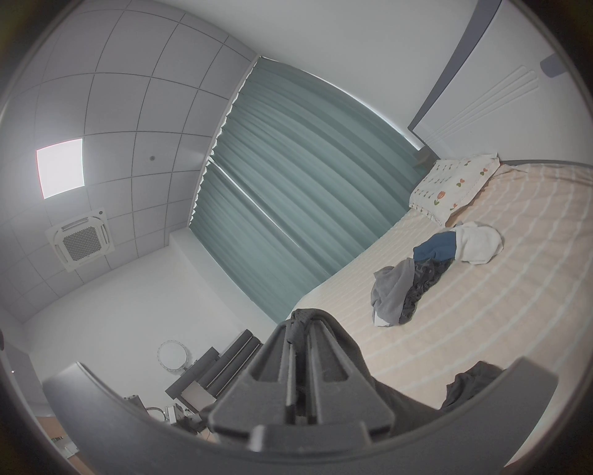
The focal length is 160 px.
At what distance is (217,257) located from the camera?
2941mm

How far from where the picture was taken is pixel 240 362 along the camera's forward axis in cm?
206.3

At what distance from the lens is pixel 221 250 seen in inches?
110.61

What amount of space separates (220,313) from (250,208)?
202.3 cm

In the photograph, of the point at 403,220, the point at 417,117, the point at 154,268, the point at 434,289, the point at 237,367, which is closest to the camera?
the point at 434,289

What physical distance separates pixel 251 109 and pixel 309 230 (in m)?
1.744

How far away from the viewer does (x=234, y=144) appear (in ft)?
6.443

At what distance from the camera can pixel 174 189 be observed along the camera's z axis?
7.040 feet

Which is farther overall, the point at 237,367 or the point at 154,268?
the point at 154,268

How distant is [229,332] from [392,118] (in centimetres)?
371.2

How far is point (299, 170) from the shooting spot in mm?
1730

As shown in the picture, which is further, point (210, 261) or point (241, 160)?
point (210, 261)

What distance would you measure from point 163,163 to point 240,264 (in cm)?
197.5

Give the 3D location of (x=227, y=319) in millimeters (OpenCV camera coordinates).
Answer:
(-1270, 1518, 2658)

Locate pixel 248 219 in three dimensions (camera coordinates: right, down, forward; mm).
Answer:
(-690, -272, 2273)

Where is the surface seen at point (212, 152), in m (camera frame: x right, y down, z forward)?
(-1.332, -1.346, 2.185)

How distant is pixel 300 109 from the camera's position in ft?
4.840

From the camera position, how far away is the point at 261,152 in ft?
6.057

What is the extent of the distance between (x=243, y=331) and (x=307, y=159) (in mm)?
2827

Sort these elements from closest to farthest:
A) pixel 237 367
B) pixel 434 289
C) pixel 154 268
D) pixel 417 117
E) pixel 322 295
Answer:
pixel 434 289, pixel 417 117, pixel 322 295, pixel 237 367, pixel 154 268

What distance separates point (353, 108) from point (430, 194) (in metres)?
1.205

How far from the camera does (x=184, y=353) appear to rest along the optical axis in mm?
1874

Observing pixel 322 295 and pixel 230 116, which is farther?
pixel 230 116
